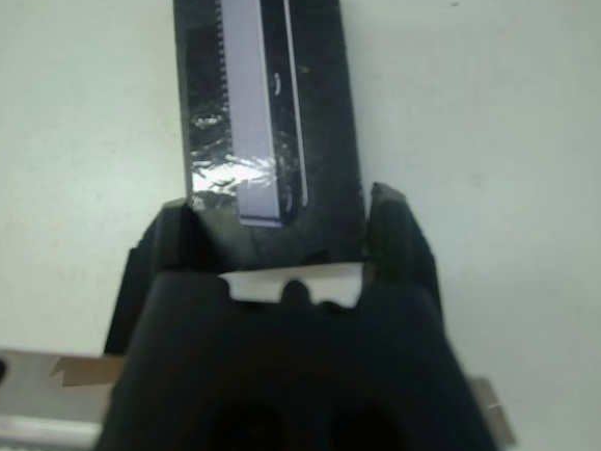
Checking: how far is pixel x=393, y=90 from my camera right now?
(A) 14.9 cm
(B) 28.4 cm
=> A
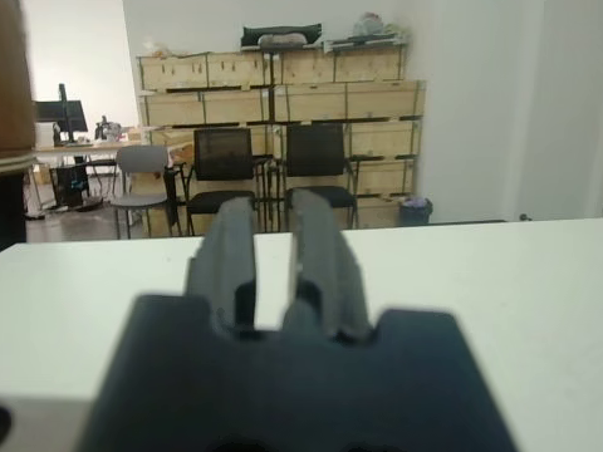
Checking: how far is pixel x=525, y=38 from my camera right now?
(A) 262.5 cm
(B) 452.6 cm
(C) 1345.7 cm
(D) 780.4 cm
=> A
